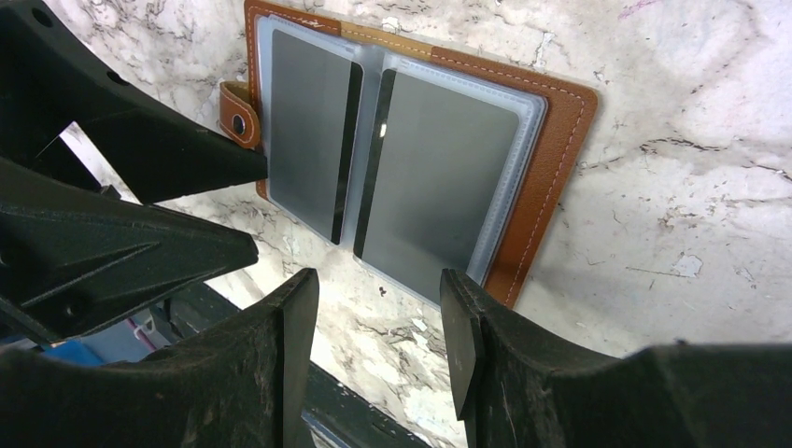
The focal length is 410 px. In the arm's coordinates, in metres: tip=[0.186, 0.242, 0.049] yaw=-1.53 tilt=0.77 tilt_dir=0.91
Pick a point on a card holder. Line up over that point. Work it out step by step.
Card holder: at (487, 204)
Going straight down, the gripper lands at: (417, 251)
Error right in the picture ≈ 0.028 m
Error up in the picture ≈ 0.026 m
Picture right, in the arm's axes = (cos(yaw), sin(yaw)) = (cos(-1.53), sin(-1.53)) = (0.041, -0.999)
Picture up, in the arm's axes = (-sin(yaw), cos(yaw)) = (0.999, 0.041)
Move = error right · picture right + error up · picture up = 0.028 · (0.041, -0.999) + 0.026 · (0.999, 0.041) = (0.027, -0.027) m
Goal = tip + move = (0.186, 0.242) + (0.027, -0.027) = (0.213, 0.215) m
Length of the move = √(0.027² + (-0.027)²) = 0.038 m
Lined up to begin with (within 0.02 m)? 0.038 ≥ 0.02, so no
